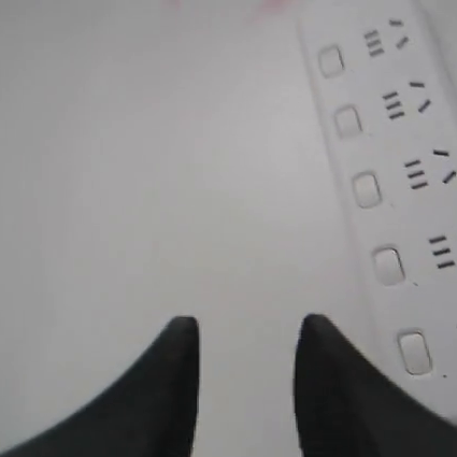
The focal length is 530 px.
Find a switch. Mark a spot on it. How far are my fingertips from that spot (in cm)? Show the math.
Where the fingertips would meet: at (251, 375), depth ~ 12.0 cm
Switch: at (412, 344), depth ~ 24.0 cm
Forward = object depth - fingertip depth = 24.0 - 12.0 = 12.0 cm
Right of the fingertips ~ 7.4 cm
Down from the fingertips ~ 1.8 cm
Distance = sqrt(forward**2 + right**2 + down**2) = sqrt(12.0**2 + 7.4**2 + 1.8**2) = 14.2 cm
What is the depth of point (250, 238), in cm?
33.8
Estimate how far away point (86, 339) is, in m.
0.373
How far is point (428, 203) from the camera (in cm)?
25.8
